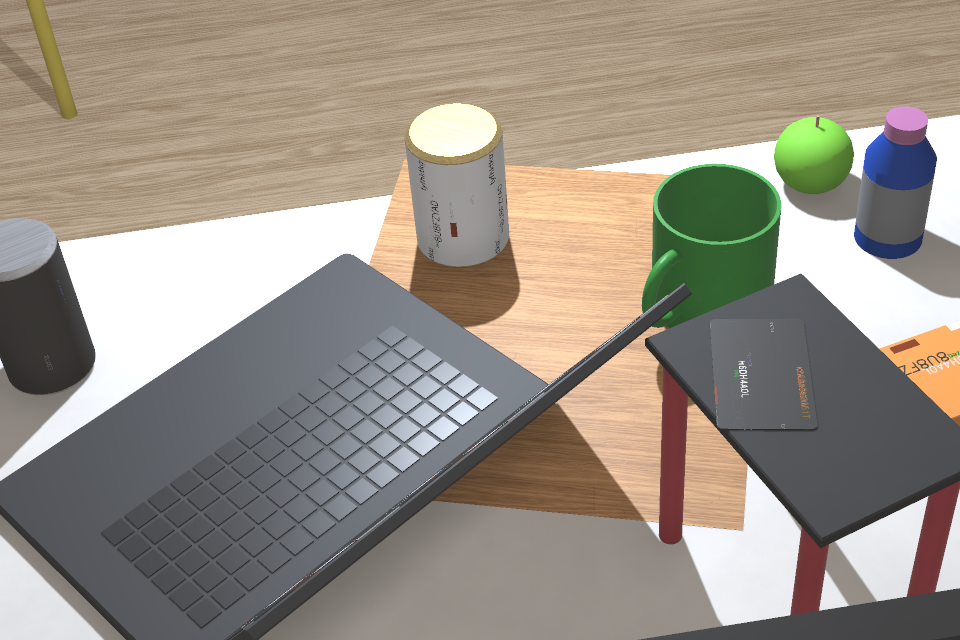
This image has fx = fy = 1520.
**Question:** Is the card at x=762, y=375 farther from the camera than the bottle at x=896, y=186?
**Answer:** No.

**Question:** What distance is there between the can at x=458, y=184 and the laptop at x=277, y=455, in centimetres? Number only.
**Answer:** 24.5

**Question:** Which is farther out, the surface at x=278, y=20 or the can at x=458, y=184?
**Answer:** surface at x=278, y=20

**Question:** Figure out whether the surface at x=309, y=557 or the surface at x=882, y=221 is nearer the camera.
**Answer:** surface at x=309, y=557

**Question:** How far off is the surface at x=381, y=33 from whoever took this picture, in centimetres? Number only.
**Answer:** 287.9

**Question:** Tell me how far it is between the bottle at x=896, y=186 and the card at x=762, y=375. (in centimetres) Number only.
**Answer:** 33.4

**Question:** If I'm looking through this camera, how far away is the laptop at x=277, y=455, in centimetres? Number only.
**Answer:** 104.8

